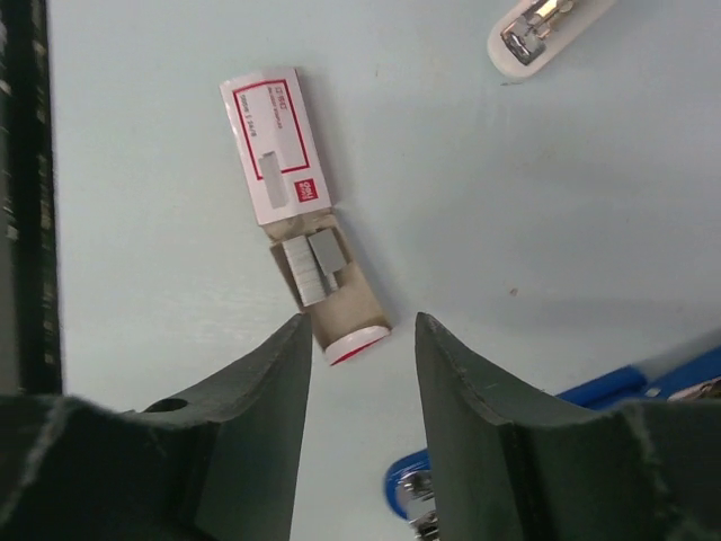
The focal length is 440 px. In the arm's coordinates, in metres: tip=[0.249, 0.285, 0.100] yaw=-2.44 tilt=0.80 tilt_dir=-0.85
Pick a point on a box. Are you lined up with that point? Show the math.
Box: pixel (264, 100)
Going straight down, the gripper lands at: (367, 289)
Error right in the picture ~ -0.048 m
Error up in the picture ~ 0.093 m
Picture right, in the arm's axes = (cos(yaw), sin(yaw)) = (cos(-2.44), sin(-2.44)) = (-0.764, -0.645)
Picture up, in the arm's axes = (-sin(yaw), cos(yaw)) = (0.645, -0.764)
Move = error right * picture right + error up * picture up = -0.048 * (-0.764, -0.645) + 0.093 * (0.645, -0.764) = (0.097, -0.040) m
Goal = tip + move = (0.249, 0.285) + (0.097, -0.040) = (0.346, 0.245) m
Distance to move = sqrt(0.097**2 + (-0.040)**2) = 0.105 m
Lined up (within 0.02 m)? 0.105 >= 0.02, so no
